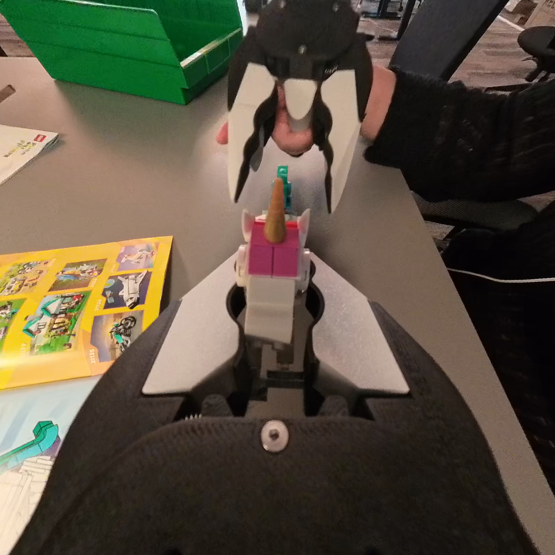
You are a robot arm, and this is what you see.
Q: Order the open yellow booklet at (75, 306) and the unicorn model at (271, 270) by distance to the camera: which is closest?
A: The unicorn model.
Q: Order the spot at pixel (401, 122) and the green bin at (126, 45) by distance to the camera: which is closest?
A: The spot at pixel (401, 122).
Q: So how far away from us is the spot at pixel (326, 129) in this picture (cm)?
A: Roughly 17.9 cm.
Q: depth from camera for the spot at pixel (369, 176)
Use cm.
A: Roughly 28.4 cm.
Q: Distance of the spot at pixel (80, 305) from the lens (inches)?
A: Roughly 6.9 in.
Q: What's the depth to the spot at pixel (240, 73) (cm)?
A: Roughly 17.3 cm.
